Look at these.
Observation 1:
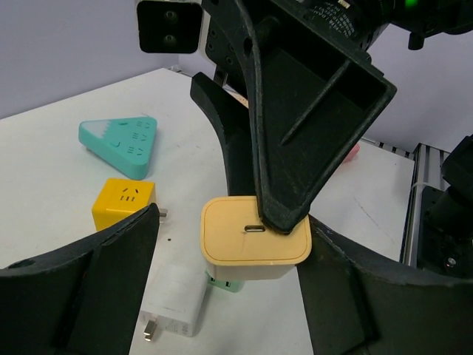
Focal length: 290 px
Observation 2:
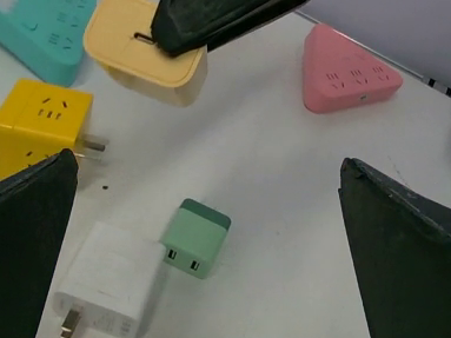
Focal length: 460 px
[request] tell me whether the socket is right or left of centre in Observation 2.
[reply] right
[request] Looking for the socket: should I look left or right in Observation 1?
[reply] left
